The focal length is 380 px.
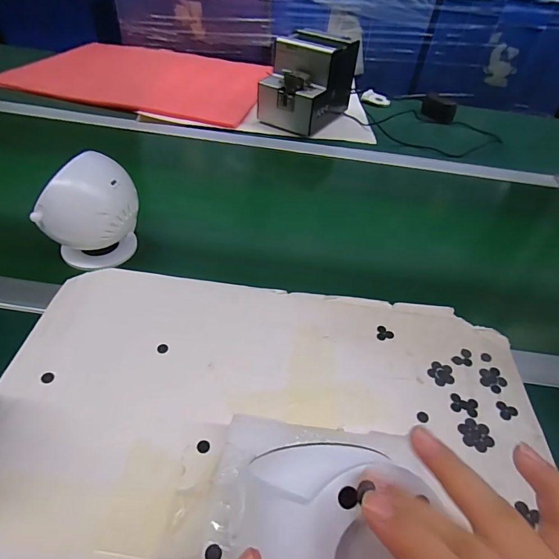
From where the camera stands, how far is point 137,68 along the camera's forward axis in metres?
1.047

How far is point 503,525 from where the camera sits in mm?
151

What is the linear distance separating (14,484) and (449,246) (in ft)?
3.424

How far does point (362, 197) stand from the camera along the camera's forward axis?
117.3 cm

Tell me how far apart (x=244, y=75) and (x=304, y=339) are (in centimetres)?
100.3

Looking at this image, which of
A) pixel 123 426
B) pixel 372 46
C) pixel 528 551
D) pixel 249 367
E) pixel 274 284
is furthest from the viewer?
pixel 274 284

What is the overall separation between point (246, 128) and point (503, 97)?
2.494ft

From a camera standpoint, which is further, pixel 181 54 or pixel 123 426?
pixel 181 54

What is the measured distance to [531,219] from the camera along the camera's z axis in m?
0.860

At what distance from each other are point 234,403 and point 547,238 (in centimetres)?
80.3

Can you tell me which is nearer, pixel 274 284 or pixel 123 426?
pixel 123 426

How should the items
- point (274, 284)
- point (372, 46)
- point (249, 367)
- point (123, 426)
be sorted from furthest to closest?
point (274, 284) → point (372, 46) → point (249, 367) → point (123, 426)

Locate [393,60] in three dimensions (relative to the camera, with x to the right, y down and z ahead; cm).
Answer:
(30.7, -58.7, 102.5)

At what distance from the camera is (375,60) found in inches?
40.36

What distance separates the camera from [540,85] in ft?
3.371

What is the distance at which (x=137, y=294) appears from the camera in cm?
40.9

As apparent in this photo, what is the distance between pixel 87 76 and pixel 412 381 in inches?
42.36

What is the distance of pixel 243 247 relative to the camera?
1273 mm

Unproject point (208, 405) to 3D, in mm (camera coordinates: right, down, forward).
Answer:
(-64, 113, 341)

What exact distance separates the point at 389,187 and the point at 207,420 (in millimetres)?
985

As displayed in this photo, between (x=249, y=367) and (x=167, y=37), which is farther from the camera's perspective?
(x=167, y=37)

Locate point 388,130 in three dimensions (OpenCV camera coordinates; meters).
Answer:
(0.229, -0.312, 0.799)

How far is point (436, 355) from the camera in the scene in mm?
403
